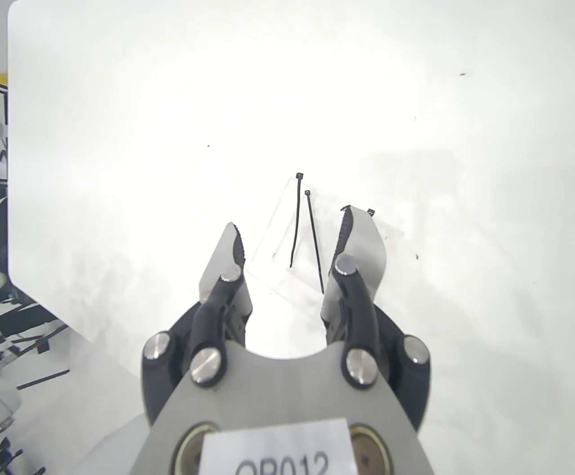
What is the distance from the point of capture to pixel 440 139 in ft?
0.505

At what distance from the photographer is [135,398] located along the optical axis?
5.060ft

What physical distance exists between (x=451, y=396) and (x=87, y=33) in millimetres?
622

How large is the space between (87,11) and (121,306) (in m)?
0.449

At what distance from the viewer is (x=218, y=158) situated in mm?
228

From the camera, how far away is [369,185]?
0.175m

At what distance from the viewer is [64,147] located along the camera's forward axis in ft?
1.108

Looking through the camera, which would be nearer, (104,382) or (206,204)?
(206,204)

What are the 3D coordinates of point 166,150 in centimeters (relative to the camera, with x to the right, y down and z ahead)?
(-16.0, -9.7, 25.6)

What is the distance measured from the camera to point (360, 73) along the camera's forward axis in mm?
168

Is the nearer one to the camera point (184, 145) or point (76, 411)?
point (184, 145)

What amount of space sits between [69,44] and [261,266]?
0.471m

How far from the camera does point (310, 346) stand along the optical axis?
20.4 centimetres

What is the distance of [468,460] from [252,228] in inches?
10.56

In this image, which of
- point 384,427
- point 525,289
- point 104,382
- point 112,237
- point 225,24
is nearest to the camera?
point 384,427

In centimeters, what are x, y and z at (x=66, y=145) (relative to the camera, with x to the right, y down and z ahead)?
(-38.2, -13.5, 33.6)

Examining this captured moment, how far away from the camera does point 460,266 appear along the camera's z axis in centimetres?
15.6

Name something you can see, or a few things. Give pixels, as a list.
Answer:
- small clear stand (269, 253)
